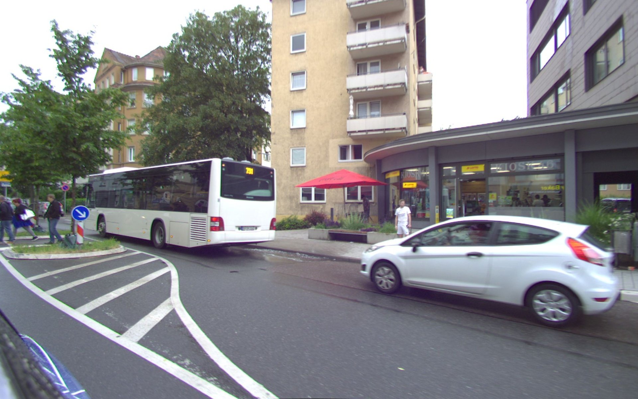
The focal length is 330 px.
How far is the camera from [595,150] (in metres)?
12.0

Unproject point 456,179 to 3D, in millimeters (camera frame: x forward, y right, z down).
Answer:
(14113, 6054, -801)

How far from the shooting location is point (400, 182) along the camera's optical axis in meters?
18.9

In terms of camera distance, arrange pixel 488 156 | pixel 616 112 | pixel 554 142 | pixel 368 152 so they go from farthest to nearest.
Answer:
pixel 368 152, pixel 488 156, pixel 554 142, pixel 616 112

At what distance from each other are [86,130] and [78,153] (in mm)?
1029

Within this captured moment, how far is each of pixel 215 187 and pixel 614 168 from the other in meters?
13.5

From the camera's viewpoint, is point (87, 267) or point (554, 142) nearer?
point (87, 267)

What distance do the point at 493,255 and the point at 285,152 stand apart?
67.4 ft

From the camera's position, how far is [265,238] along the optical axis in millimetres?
10391

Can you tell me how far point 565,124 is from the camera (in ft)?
38.2

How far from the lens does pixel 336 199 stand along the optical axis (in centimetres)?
2292

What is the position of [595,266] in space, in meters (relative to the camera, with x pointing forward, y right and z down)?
(4.08, 3.47, 0.81)

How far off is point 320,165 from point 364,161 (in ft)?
10.2

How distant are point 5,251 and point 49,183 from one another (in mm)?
4687

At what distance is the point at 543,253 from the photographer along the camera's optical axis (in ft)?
14.5

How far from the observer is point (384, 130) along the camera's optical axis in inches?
860

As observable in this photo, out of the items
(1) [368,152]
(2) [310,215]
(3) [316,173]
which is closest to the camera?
(1) [368,152]

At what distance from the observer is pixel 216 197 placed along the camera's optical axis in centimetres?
936

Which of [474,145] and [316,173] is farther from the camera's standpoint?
[316,173]

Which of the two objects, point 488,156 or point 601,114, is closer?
point 601,114

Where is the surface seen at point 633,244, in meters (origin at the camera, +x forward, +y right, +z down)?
(4.03, 3.89, 0.54)

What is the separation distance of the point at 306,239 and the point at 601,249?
39.3 ft

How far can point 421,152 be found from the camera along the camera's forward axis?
52.5 feet
